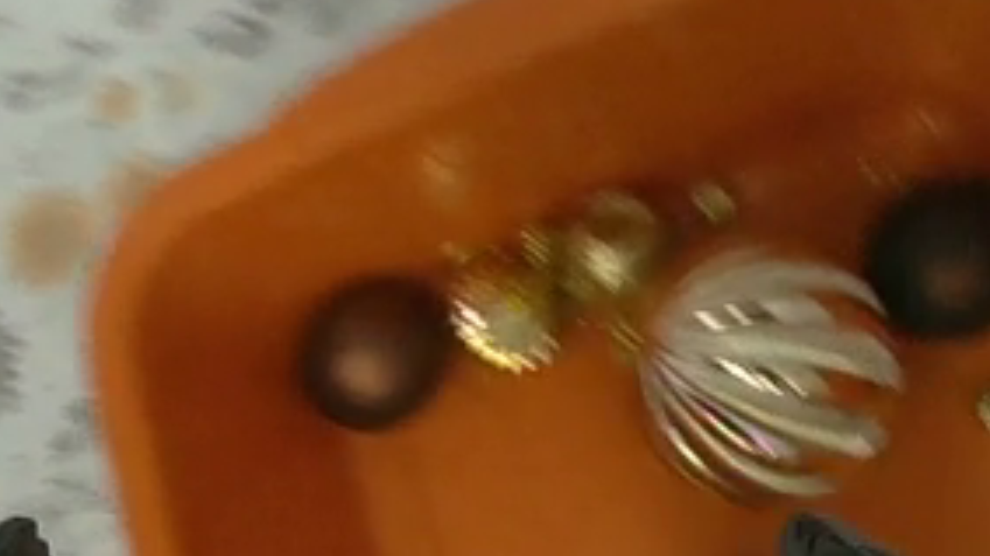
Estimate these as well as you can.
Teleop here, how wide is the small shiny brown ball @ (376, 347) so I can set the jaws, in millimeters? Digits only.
46
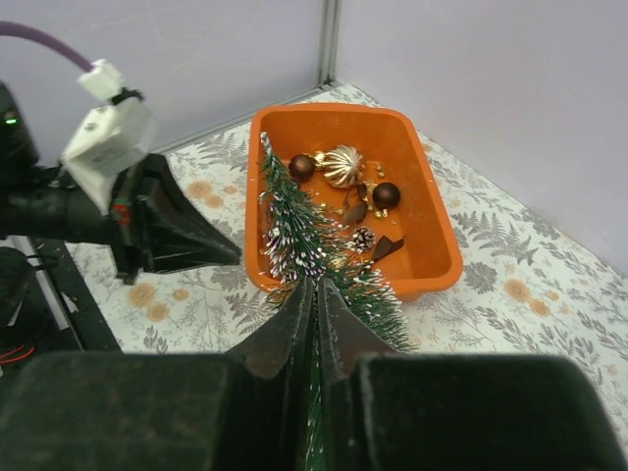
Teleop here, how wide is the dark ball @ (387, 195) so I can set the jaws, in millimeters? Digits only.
45
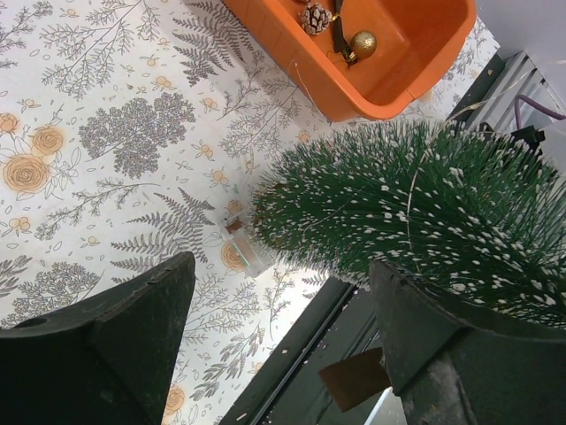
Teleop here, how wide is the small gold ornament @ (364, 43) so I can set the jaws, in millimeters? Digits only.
33
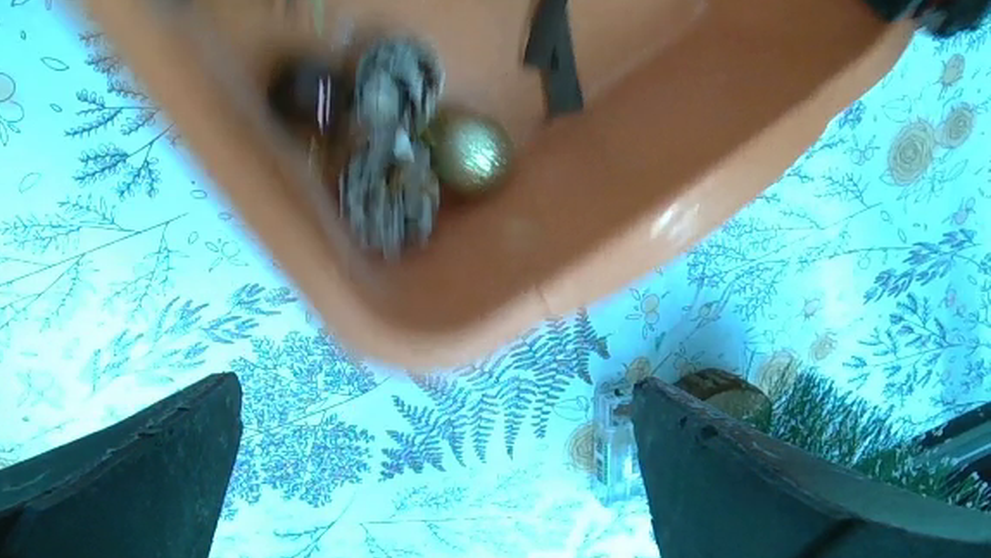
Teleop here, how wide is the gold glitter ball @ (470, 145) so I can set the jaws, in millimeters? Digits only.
40
